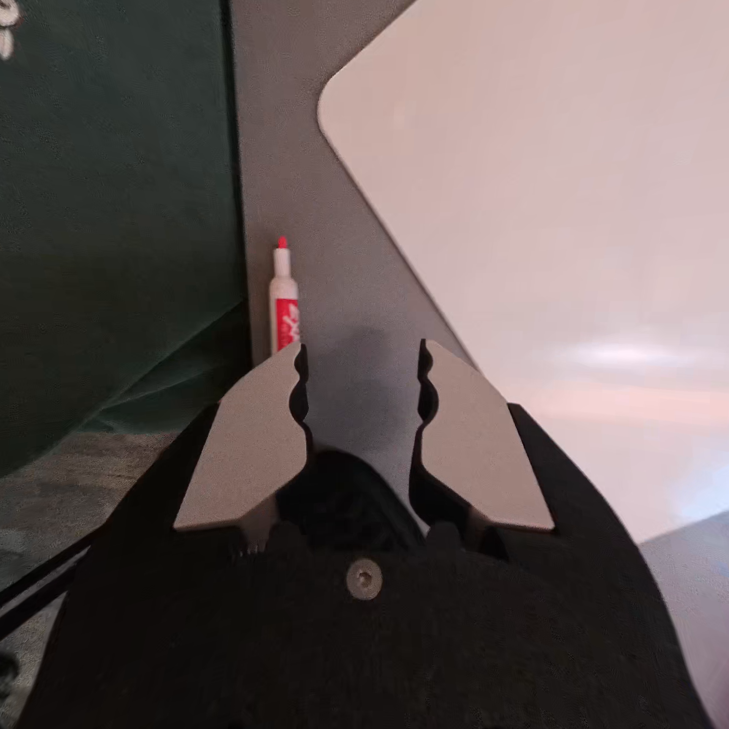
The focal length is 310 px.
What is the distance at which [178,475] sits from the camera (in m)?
0.071

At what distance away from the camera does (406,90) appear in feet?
0.564

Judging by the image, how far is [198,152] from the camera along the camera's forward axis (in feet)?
0.580

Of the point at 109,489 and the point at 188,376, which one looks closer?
the point at 188,376

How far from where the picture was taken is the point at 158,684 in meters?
0.040

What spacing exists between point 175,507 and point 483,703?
0.061m

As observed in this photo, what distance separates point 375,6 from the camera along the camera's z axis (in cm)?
17.0

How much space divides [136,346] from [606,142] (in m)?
0.285

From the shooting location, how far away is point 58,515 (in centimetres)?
127.4

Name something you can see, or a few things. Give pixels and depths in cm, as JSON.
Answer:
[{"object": "uncapped red marker", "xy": [284, 300], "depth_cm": 18.9}]

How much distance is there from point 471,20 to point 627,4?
2.89 inches

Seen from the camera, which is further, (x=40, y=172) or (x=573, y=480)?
(x=40, y=172)

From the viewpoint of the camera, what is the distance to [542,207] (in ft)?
0.548

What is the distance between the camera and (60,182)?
136 millimetres

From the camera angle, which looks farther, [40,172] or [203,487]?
[40,172]

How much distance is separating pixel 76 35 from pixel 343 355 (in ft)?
0.608

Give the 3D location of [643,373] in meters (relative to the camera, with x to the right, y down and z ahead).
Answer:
(0.152, 0.005, 0.167)

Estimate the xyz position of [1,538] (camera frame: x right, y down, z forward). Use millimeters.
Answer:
(-1596, 768, 1346)
